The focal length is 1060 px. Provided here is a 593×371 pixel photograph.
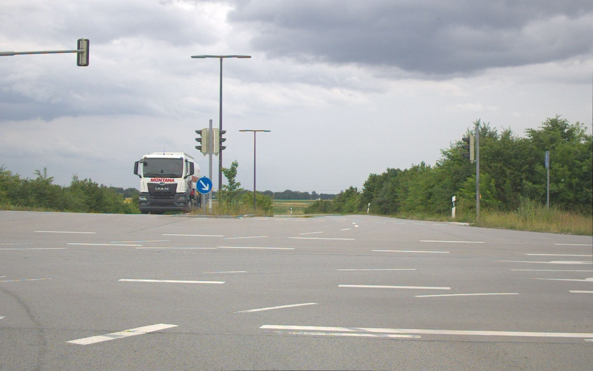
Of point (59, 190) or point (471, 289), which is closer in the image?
point (471, 289)

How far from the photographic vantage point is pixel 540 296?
1340cm

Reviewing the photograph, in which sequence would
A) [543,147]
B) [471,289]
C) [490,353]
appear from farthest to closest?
[543,147], [471,289], [490,353]

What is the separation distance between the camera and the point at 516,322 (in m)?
11.0

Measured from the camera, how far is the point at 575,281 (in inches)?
605

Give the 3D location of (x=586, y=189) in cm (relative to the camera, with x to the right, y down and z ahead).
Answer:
(1194, 32, 4336)

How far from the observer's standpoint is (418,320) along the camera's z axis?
11.0m

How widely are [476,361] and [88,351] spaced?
3219 millimetres

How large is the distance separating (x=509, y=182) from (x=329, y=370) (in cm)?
3792

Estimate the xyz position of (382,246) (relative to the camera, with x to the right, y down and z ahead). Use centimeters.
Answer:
(183, 134, 2207)

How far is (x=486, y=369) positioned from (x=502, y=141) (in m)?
39.5

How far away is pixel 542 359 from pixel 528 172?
36.4 metres

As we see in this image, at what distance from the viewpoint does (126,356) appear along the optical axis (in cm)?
864

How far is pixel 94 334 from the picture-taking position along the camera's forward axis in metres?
9.69

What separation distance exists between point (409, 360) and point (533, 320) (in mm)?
2889

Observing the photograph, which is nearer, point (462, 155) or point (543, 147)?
point (543, 147)

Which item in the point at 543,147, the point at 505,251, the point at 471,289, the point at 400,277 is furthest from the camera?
the point at 543,147

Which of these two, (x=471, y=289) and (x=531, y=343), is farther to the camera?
(x=471, y=289)

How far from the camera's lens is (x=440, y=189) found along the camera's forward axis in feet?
174

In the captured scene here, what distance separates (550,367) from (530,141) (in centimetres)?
3787

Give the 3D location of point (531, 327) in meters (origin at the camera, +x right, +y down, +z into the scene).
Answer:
(2.38, 1.46, 10.66)

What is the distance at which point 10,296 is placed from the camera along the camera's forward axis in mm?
12277

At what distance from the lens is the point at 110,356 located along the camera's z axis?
8567 millimetres
